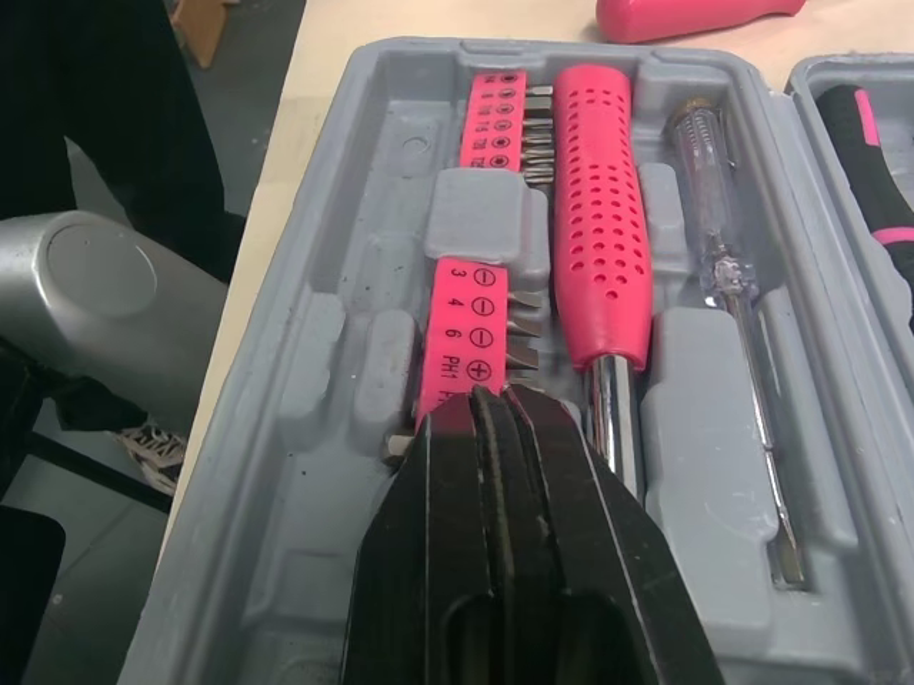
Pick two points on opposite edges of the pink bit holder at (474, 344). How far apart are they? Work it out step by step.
Actual size ≈ 1.6 cm
Edges: (425, 339), (506, 348)
Size in the image = √((506 - 425)² + (348 - 339)²) = 81 px
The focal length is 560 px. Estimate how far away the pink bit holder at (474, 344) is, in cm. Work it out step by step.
Distance from the camera = focal length × actual size / size in the image = 560 × 1.6 / 81 = 11.1 cm
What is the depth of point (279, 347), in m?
0.112
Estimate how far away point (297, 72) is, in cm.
18.9
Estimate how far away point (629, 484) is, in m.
0.098
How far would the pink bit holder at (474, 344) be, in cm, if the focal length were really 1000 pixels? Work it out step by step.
Distance from the camera = focal length × actual size / size in the image = 1000 × 1.6 / 81 = 19.8 cm
